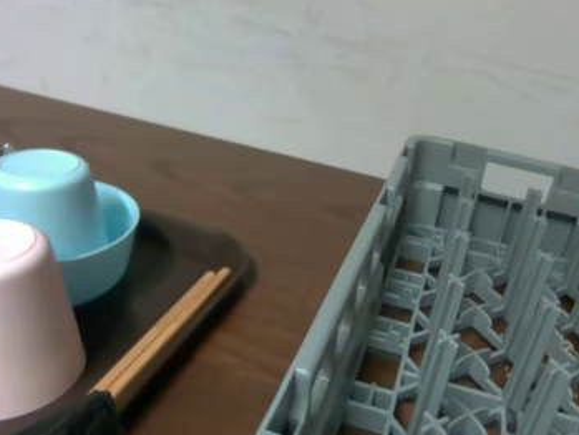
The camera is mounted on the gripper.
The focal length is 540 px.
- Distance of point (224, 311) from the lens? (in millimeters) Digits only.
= 391
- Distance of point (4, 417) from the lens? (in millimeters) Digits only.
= 293
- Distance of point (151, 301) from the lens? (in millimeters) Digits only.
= 391
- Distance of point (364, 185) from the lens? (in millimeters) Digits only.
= 601
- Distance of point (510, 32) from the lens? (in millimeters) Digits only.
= 508
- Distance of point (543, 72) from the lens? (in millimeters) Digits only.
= 509
